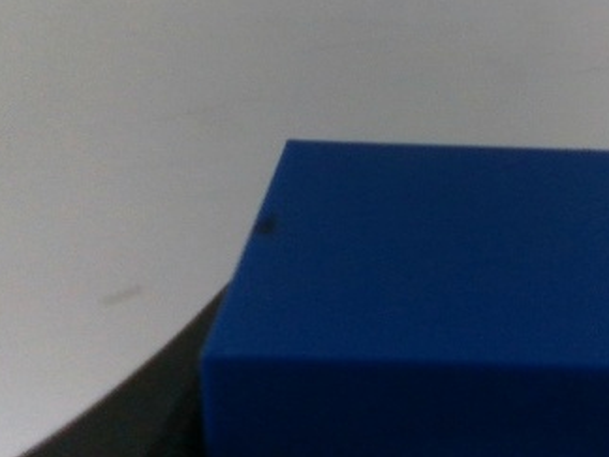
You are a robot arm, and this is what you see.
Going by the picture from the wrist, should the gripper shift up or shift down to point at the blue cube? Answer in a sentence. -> In image space, the end effector points at the blue cube after moving up.
